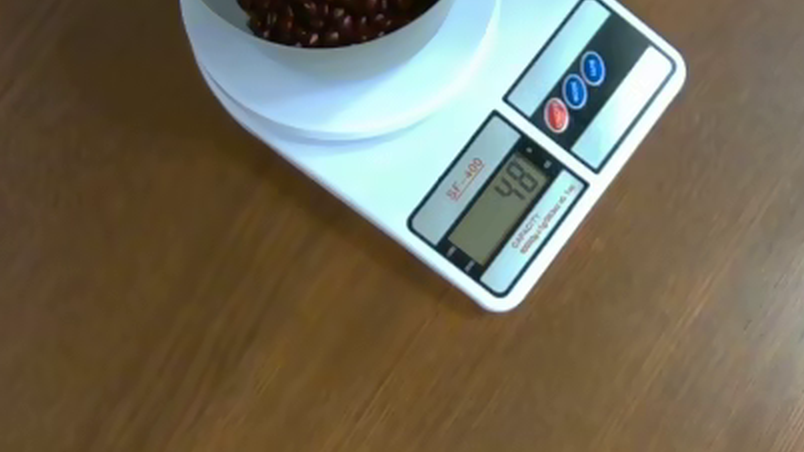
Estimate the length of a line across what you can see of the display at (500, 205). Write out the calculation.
Physical size: about 5.1 cm
Edge pixels: (466, 251), (533, 164)
Size in pixels = sqrt((533 - 466)^2 + (251 - 164)^2) = 110 px
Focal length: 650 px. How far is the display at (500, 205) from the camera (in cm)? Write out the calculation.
Depth = focal length * physical size / size in pixels = 650 * 5.1 / 110 = 30.1 cm
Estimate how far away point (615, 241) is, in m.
0.31
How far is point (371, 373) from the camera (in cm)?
30.3
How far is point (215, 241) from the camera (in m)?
0.31
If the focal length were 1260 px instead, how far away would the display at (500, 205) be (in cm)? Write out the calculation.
Depth = focal length * physical size / size in pixels = 1260 * 5.1 / 110 = 58.4 cm
